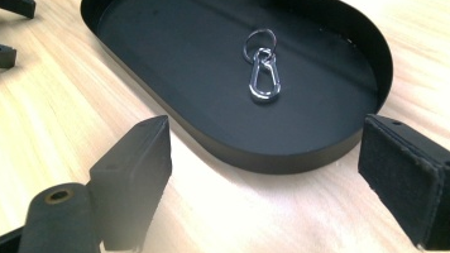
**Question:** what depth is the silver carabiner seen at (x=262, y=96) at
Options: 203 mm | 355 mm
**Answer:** 203 mm

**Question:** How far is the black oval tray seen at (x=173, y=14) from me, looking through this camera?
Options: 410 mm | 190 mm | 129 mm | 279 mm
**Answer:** 279 mm

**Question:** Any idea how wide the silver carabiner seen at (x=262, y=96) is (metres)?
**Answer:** 0.020 m.

